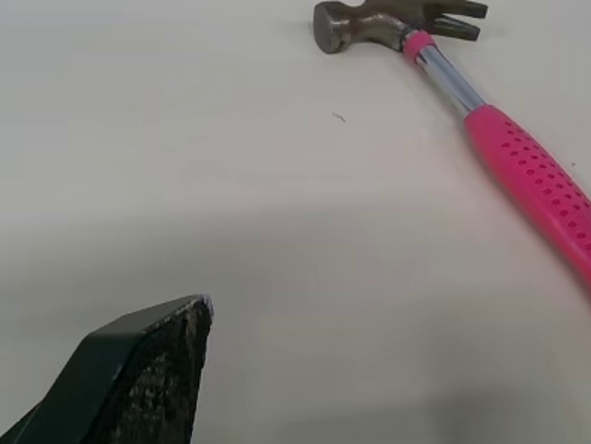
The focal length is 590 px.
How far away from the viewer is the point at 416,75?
8.72 inches

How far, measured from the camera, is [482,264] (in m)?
0.162

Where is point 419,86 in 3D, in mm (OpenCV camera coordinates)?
(46, -50, 217)

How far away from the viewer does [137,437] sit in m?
0.071

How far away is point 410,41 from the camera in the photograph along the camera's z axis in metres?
0.223

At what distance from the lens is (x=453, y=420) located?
128mm

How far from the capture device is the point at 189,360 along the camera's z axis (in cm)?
9.3

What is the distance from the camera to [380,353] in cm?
13.9

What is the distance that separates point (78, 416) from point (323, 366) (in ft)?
0.258

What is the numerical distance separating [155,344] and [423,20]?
0.191m

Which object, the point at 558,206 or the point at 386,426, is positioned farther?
the point at 558,206

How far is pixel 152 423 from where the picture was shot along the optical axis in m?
0.076

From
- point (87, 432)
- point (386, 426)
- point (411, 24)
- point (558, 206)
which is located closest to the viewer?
point (87, 432)

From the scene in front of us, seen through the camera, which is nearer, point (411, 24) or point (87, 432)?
point (87, 432)

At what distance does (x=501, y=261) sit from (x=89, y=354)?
0.123 meters

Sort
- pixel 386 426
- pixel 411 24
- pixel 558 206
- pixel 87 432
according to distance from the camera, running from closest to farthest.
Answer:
pixel 87 432 → pixel 386 426 → pixel 558 206 → pixel 411 24

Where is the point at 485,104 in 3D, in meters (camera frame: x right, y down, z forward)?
(0.064, -0.040, 0.197)

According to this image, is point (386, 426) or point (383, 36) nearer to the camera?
point (386, 426)

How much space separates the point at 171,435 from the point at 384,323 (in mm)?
74

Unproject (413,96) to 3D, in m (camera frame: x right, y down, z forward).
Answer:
(0.043, -0.045, 0.212)

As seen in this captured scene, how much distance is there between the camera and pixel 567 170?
0.623 feet

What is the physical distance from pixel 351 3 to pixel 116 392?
0.218 meters
